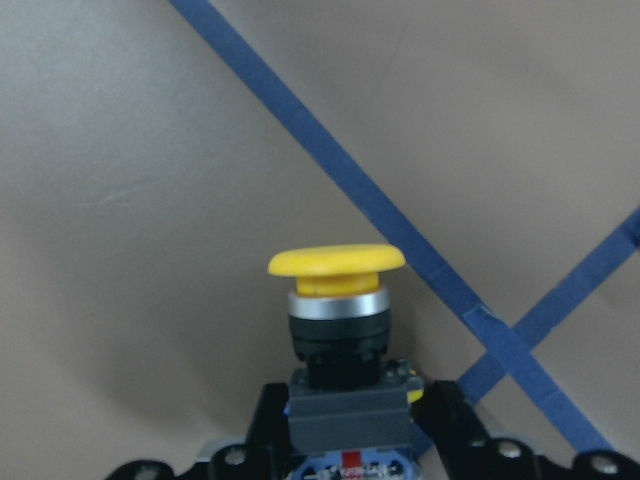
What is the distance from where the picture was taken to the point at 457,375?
6.06 inches

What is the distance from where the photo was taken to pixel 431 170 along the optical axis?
0.155m

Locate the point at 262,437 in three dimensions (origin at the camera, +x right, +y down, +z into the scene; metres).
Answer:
(-0.016, 0.052, 0.122)

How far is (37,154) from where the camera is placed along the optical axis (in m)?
0.152

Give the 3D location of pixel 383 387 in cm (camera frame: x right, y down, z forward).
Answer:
(1.5, 3.9, 12.1)

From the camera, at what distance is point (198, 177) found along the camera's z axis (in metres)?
0.153

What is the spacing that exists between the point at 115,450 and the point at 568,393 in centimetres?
15.1

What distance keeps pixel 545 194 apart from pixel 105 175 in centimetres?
14.7

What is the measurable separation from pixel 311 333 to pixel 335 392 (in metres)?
0.017

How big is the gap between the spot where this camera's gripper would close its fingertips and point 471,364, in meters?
0.041

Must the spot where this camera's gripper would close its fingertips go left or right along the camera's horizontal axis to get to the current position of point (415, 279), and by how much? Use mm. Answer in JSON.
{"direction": "right", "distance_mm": 19}

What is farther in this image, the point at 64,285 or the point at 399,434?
the point at 64,285

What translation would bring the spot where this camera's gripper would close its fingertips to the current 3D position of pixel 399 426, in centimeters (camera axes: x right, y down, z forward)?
(0.7, -1.0, -4.2)

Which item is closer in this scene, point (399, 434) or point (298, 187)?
point (399, 434)

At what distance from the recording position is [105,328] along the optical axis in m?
0.151

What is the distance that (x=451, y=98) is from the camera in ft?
0.513

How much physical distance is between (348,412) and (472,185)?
0.085 meters

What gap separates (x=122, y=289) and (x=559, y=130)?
156 mm

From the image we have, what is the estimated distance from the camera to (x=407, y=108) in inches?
6.13

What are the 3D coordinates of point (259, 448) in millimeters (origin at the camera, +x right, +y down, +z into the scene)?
(-16, 52, 115)

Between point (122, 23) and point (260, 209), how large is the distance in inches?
3.04

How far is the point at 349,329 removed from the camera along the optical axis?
0.120m

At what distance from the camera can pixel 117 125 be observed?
0.501 feet

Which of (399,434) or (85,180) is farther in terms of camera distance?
(85,180)
